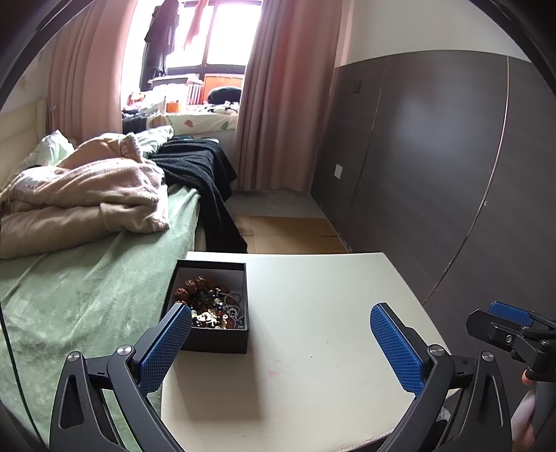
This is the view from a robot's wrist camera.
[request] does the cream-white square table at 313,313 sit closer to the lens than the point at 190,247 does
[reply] yes
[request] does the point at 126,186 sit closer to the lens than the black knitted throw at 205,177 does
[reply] yes
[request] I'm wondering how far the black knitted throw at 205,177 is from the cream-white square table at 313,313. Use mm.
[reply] 606 millimeters
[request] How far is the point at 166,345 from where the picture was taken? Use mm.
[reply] 74 millimeters
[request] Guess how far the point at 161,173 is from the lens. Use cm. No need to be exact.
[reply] 55 centimeters
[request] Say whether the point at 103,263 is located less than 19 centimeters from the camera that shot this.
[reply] no
